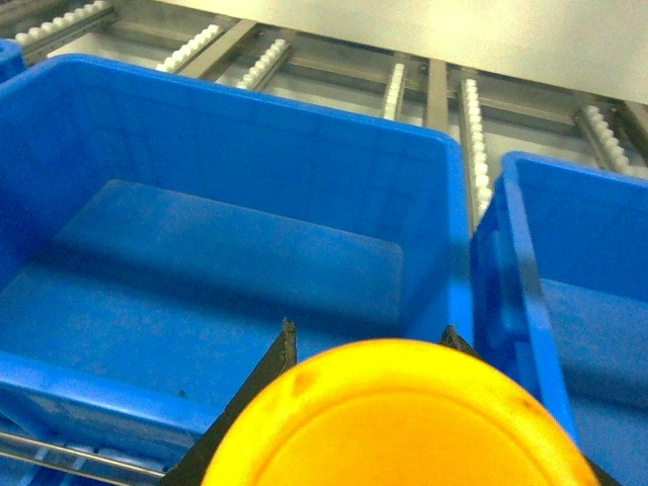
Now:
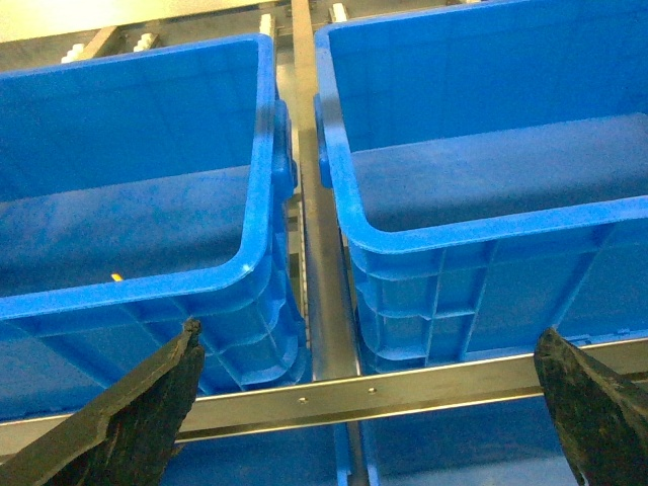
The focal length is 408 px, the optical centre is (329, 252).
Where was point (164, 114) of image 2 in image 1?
[315, 167]
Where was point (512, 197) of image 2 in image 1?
[625, 379]
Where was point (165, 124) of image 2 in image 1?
[310, 174]
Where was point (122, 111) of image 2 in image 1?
[276, 149]
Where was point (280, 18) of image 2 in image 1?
[412, 72]
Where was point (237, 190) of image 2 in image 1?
[351, 261]
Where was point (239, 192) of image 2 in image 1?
[353, 264]
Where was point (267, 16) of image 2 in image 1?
[401, 66]
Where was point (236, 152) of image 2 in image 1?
[362, 221]
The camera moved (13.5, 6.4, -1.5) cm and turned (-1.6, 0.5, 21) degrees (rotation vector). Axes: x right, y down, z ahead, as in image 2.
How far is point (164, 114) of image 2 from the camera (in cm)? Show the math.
In image 1: (315, 167)
Lens distortion: small
Corrected for the turn = (315, 167) rotated by (1.6, -0.5, -21) degrees = (280, 167)
Shift in x = 280 - 164 = 116 px
Pixels from centre = 280 - 329 = -49 px
Depth = (focal length × move right - pixels from centre × move ahead) / shift = (408 × 13.5 - (-49) × (-1.5)) / 116 = (5508 - 73.5) / 116 = 5434.5 / 116 = 46.8 cm
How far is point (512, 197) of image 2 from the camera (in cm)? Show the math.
In image 1: (625, 379)
Lens distortion: small
Corrected for the turn = (625, 379) rotated by (1.6, -0.5, -21) degrees = (642, 254)
Shift in x = 642 - 512 = 130 px
Pixels from centre = 642 - 329 = 313 px
Depth = (focal length × move right - pixels from centre × move ahead) / shift = (408 × 13.5 - 313 × (-1.5)) / 130 = (5508 - (-469.5)) / 130 = 5977.5 / 130 = 46.0 cm
